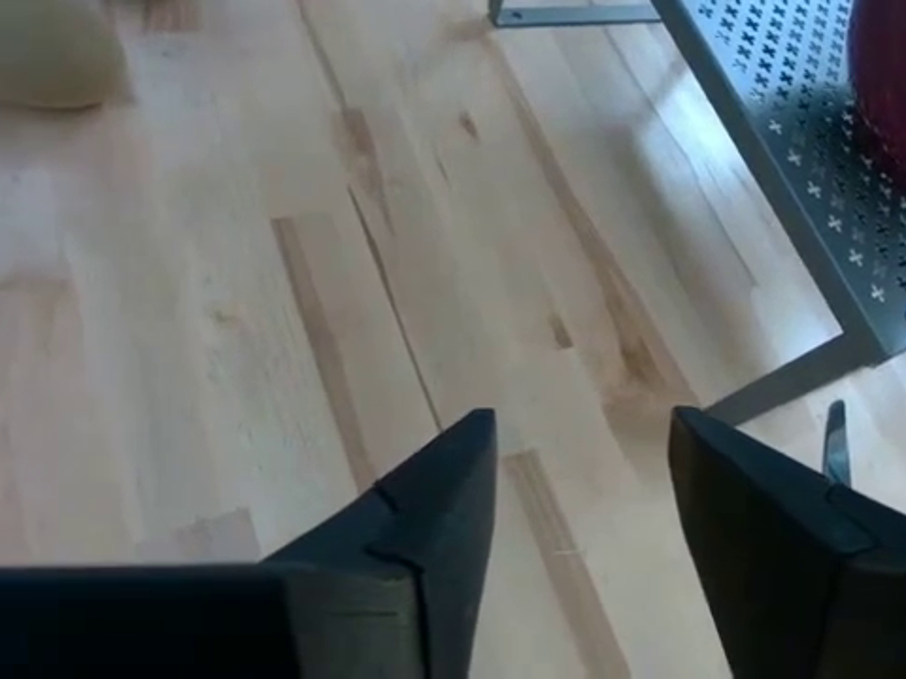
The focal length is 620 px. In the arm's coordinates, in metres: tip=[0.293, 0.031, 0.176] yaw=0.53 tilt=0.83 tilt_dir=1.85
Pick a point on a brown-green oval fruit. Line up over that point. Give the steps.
Brown-green oval fruit: pixel (27, 49)
Where the gripper would land: (451, 551)
Error right in the image ≈ -0.205 m
Error up in the image ≈ 0.196 m
Image right, in the arm's axes = (cos(yaw), sin(yaw)) = (cos(0.53), sin(0.53)) = (0.863, 0.506)
Image up, in the arm's axes = (-sin(yaw), cos(yaw)) = (-0.506, 0.863)
Move = error right × image right + error up × image up = -0.205 × (0.863, 0.506) + 0.196 × (-0.506, 0.863) = (-0.276, 0.065) m
New position = tip + move = (0.293, 0.031) + (-0.276, 0.065) = (0.017, 0.096) m
Distance to move = √((-0.276)² + 0.065²) = 0.284 m
Lined up to begin with (within 0.02 m)? 0.284 ≥ 0.02, so no
